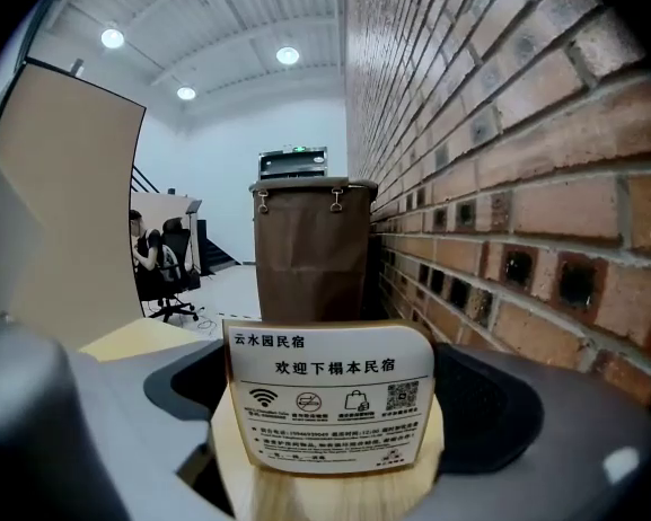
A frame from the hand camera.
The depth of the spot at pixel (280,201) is 18.9 inches.
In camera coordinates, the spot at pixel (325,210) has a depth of 18.5 inches.
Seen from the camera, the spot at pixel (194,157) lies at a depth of 148.5 inches.
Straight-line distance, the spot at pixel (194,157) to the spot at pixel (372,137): 215.0 inches.
